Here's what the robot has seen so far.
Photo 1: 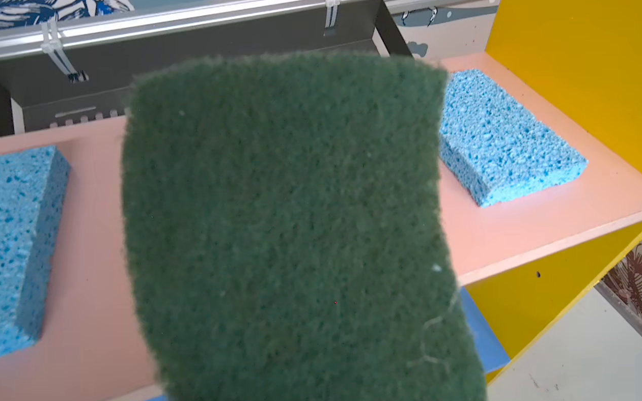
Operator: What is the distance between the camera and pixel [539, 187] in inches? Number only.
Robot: 8.1
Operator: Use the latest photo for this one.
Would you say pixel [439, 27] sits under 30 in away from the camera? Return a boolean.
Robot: true
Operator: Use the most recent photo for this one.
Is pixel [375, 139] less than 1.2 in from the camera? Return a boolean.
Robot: false
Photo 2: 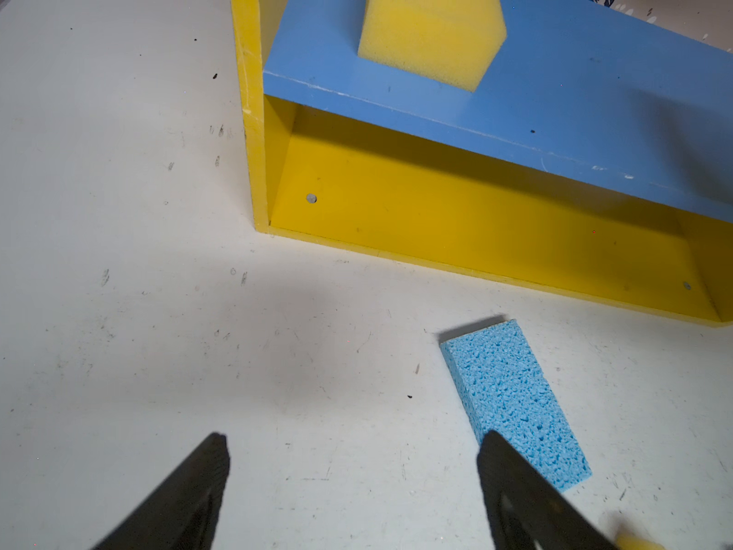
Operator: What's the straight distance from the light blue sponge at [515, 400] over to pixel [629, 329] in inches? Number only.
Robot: 7.0
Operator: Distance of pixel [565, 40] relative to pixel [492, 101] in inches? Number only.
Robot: 4.6
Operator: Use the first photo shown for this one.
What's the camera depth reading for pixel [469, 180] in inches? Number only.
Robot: 8.3
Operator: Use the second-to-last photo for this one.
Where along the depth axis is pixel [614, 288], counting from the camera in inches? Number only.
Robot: 25.2
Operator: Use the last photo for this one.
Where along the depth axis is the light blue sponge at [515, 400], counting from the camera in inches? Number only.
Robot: 10.0
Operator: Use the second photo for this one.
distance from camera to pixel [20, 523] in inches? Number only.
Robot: 6.5
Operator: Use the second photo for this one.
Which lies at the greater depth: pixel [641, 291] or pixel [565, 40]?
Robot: pixel [641, 291]
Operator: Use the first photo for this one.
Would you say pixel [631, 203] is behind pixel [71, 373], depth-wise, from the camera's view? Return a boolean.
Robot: true
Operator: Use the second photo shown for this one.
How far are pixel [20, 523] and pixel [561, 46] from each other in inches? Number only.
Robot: 17.6
